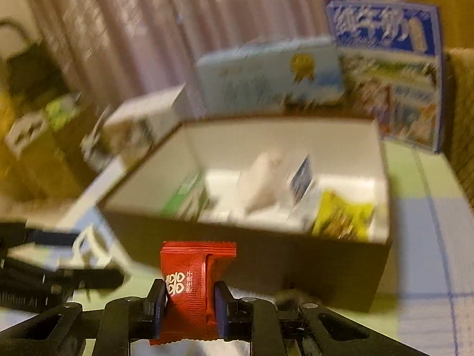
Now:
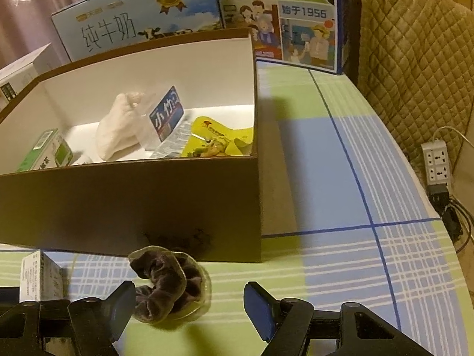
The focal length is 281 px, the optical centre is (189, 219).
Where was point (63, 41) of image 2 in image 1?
[204, 92]
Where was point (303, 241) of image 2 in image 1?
[399, 301]
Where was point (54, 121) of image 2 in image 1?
[191, 163]
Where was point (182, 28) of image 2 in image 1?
[312, 97]
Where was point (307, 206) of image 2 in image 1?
[406, 275]
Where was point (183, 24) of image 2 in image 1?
[313, 94]
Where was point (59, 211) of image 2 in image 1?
hidden
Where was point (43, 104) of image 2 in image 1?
[184, 147]
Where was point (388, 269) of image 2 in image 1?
[456, 330]
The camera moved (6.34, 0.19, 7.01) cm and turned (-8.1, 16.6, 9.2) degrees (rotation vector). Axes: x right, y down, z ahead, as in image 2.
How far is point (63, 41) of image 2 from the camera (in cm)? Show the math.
In image 1: (204, 92)
Lens distortion: too large to triangulate
Estimated depth ~ 38.5 cm
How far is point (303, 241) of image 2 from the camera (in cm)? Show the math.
In image 1: (399, 301)
Lens distortion: too large to triangulate
Estimated depth ~ 23.4 cm
